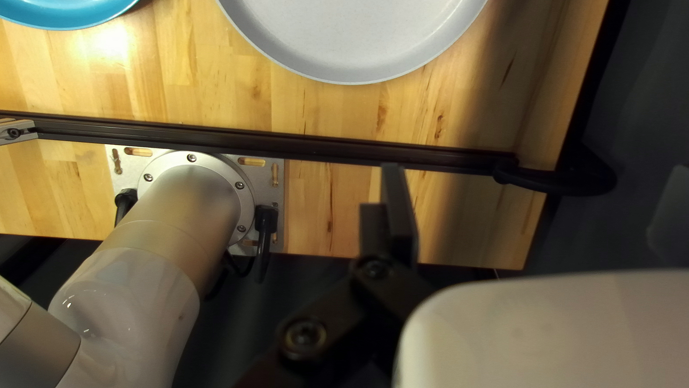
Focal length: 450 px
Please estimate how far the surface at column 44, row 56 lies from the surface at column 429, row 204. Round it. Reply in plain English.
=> ~41 cm
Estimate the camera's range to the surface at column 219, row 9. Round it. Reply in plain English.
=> Looks like 40 cm.
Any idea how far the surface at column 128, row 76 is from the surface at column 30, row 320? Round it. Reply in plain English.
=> About 27 cm apart.
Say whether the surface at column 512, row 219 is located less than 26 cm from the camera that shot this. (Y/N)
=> N
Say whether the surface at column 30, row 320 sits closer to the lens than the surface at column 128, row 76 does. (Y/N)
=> Y
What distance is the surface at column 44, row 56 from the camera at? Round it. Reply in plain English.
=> The camera is 43 cm from the surface at column 44, row 56.
